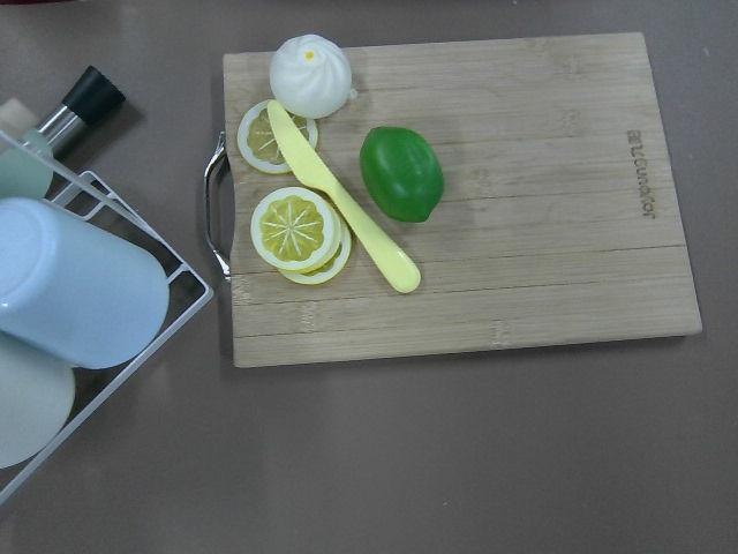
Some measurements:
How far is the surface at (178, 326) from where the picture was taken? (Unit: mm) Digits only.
381
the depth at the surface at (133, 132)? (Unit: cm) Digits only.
41.3
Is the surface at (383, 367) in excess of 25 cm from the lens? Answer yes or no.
yes
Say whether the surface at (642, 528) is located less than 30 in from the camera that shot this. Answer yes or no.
yes
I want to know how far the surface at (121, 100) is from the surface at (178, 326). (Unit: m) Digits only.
0.182
